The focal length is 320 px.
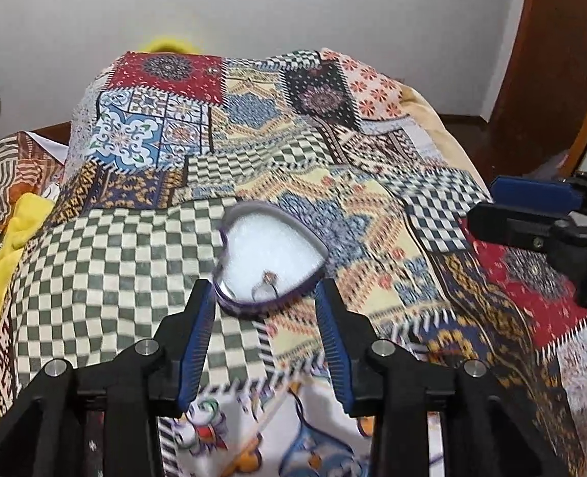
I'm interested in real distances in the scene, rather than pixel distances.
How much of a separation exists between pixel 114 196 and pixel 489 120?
7.565 ft

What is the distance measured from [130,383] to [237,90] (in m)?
0.659

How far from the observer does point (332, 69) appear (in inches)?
26.71

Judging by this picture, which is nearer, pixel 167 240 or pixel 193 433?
pixel 193 433

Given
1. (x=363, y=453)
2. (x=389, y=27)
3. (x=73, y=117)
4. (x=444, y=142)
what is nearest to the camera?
(x=363, y=453)

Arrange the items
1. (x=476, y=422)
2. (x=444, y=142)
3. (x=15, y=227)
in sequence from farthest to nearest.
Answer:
1. (x=444, y=142)
2. (x=15, y=227)
3. (x=476, y=422)

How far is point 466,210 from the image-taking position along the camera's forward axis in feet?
1.244

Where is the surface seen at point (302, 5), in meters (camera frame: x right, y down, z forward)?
(0.064, -1.031, 1.125)

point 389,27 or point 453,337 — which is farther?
point 389,27

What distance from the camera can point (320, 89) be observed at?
0.662m

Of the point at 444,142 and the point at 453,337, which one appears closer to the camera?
the point at 453,337

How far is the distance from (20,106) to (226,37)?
3.547 ft

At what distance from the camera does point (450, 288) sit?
10.95 inches

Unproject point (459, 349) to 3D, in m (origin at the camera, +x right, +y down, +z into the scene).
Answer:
(0.135, 0.091, 0.219)

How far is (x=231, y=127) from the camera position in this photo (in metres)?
0.539

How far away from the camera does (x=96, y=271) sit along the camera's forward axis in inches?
9.58

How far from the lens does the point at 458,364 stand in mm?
209

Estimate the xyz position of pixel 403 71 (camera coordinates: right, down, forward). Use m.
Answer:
(0.643, -0.925, 1.529)

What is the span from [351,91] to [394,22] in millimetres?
1059

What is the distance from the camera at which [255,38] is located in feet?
3.927

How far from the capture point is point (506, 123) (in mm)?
1646

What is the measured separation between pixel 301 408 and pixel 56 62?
1559 mm

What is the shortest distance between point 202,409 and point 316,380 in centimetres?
8.4
